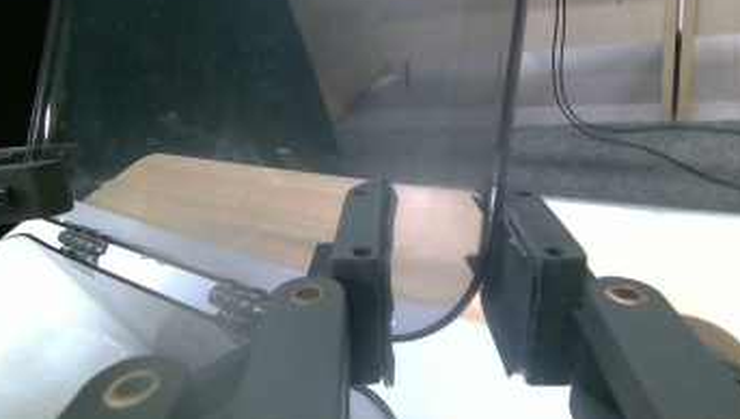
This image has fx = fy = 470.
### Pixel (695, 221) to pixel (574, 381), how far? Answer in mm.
216 millimetres.

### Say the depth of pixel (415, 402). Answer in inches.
7.7 inches.

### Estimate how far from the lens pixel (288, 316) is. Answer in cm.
6.6 centimetres.

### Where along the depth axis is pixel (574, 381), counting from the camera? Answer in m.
0.074 metres.

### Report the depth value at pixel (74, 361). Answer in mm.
289 millimetres.

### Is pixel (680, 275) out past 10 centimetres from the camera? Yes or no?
Yes.

